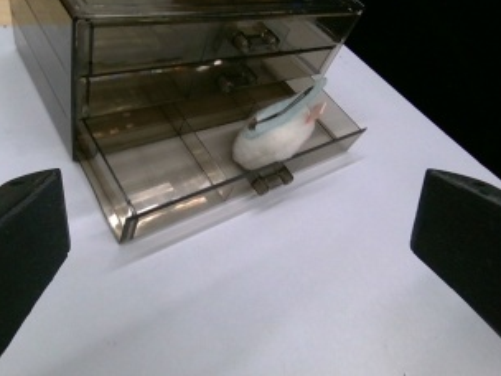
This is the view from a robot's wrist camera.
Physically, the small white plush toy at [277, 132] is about 7.3 cm in length.
